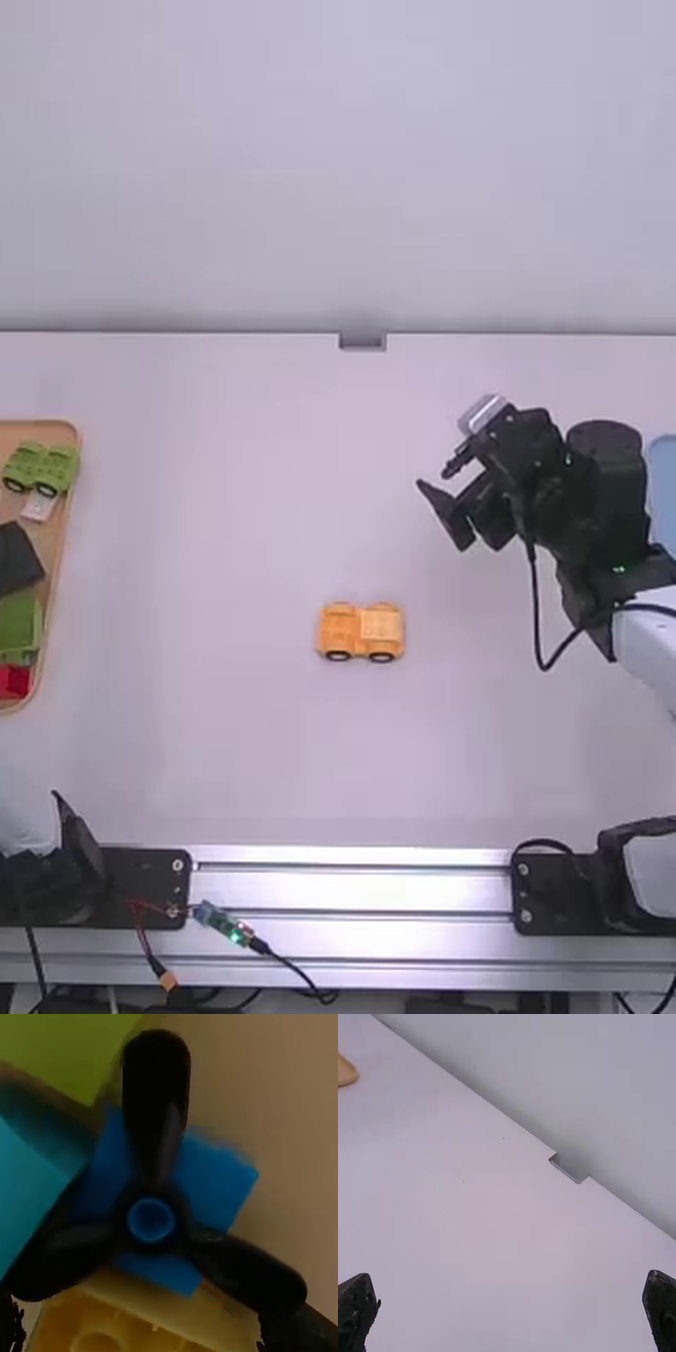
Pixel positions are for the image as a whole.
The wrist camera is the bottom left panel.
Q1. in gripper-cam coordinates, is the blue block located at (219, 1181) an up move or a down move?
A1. up

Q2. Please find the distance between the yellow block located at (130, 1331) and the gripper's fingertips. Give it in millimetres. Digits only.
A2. 12

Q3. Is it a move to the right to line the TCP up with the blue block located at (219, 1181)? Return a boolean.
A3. True

